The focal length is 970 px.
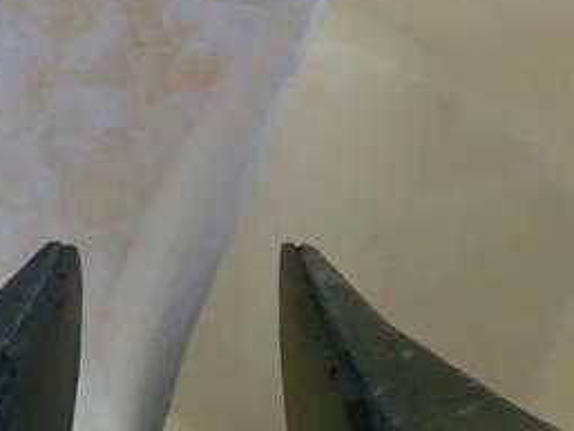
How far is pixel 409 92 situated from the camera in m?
0.359

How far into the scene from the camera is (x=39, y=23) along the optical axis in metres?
0.367

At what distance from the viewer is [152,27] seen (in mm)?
378

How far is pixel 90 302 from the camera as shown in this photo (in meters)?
0.367

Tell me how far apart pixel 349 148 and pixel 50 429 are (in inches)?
10.51

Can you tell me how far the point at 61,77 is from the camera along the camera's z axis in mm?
368

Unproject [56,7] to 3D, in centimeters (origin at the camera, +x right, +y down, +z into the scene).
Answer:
(-9.1, -8.2, 36.8)

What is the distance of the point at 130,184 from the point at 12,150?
4.8 centimetres

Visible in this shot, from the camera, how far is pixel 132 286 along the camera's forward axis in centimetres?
37.0

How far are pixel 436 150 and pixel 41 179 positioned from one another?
5.95 inches

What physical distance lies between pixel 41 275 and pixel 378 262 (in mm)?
253

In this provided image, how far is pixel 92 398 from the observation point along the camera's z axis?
36.6cm

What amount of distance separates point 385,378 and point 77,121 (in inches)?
11.32

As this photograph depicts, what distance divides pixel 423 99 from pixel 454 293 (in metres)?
0.075

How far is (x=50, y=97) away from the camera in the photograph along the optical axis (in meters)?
0.367

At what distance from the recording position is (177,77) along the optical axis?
14.94 inches

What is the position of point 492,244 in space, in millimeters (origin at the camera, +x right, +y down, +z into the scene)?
(77, 10, 379)

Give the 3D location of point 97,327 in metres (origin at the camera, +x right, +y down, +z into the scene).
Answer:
(-0.073, 0.042, 0.367)
